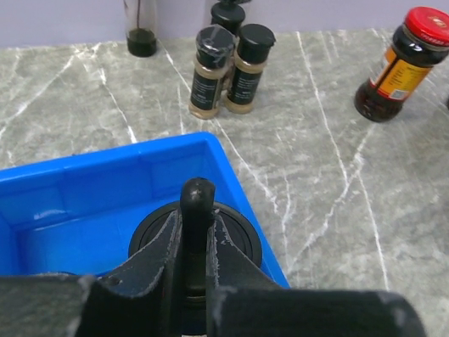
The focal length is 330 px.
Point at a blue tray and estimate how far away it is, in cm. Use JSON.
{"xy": [65, 214], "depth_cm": 30.7}
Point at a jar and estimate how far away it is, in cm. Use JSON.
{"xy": [423, 39], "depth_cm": 36.6}
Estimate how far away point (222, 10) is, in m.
0.379
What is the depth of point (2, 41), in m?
0.436
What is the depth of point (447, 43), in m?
0.361
